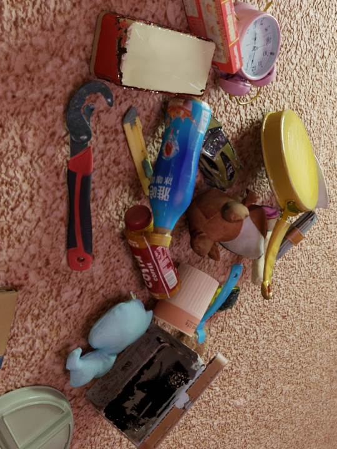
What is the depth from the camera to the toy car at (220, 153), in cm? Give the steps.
Opposite edges: (212, 116), (225, 190)
Real span across the view ~ 12.5 cm
Apparent span = sqrt((225 - 212)**2 + (190 - 116)**2) = 75 px
Focal length ~ 570 px
Depth = focal length * real span / apparent span = 570 * 12.5 / 75 = 95.0 cm
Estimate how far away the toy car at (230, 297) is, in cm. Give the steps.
Opposite edges: (219, 287), (219, 311)
Real span across the view ~ 4.8 cm
Apparent span = 311 - 287 = 24 px
Depth = focal length * real span / apparent span = 570 * 4.8 / 24 = 114.0 cm
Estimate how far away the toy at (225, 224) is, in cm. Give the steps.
Opposite edges: (185, 214), (277, 214)
Real span across the view ~ 16.2 cm
Apparent span = 277 - 185 = 92 px
Depth = focal length * real span / apparent span = 570 * 16.2 / 92 = 100.4 cm
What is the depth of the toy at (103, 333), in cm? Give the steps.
Opposite edges: (143, 304), (69, 384)
Real span across the view ~ 17.3 cm
Apparent span = sqrt((143 - 69)**2 + (384 - 304)**2) = 109 px
Depth = focal length * real span / apparent span = 570 * 17.3 / 109 = 90.5 cm
